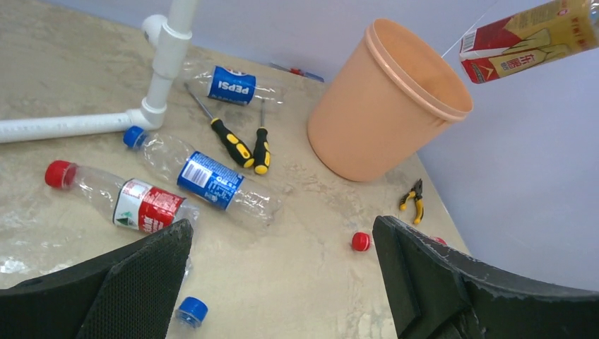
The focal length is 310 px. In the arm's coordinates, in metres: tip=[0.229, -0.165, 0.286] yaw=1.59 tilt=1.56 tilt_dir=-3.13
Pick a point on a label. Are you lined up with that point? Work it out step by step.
Label: at (206, 178)
Going straight down, the gripper lands at: (171, 338)
Gap right in the picture ≈ -0.016 m (measured parallel to the ground, though from here the point appears right of the landing spot)
Gap up in the picture ≈ 0.180 m
Picture right, in the arm's axes = (cos(yaw), sin(yaw)) = (cos(1.59), sin(1.59)) = (-0.019, 1.000)
Picture up, in the arm's axes = (-sin(yaw), cos(yaw)) = (-1.000, -0.019)
Move = gap right × picture right + gap up × picture up = -0.016 × (-0.019, 1.000) + 0.180 × (-1.000, -0.019) = (-0.180, -0.019) m
New position = tip + move = (0.229, -0.165) + (-0.180, -0.019) = (0.049, -0.184) m
Length of the move = √((-0.180)² + (-0.019)²) = 0.181 m
Lined up (within 0.02 m)? 0.181 ≥ 0.02, so no
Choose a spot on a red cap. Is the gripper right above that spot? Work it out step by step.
Red cap: at (61, 171)
Going straight down, the gripper lands at: (171, 338)
Gap right in the picture ≈ -0.168 m
Gap up in the picture ≈ 0.142 m
Picture right, in the arm's axes = (cos(yaw), sin(yaw)) = (cos(1.59), sin(1.59)) = (-0.019, 1.000)
Picture up, in the arm's axes = (-sin(yaw), cos(yaw)) = (-1.000, -0.019)
Move = gap right × picture right + gap up × picture up = -0.168 × (-0.019, 1.000) + 0.142 × (-1.000, -0.019) = (-0.139, -0.171) m
New position = tip + move = (0.229, -0.165) + (-0.139, -0.171) = (0.090, -0.336) m
Length of the move = √((-0.139)² + (-0.171)²) = 0.220 m
Lined up (within 0.02 m)? 0.220 ≥ 0.02, so no
